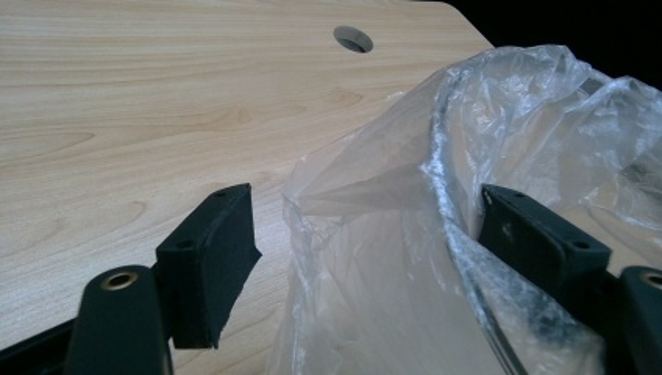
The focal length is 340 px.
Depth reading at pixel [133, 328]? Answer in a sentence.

Its depth is about 5.4 centimeters.

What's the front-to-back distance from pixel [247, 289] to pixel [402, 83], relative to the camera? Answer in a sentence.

It's 17.3 centimeters farther away.

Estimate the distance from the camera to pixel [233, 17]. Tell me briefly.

34.7 centimeters or so.

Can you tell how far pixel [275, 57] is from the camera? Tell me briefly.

33.4 centimeters from the camera.

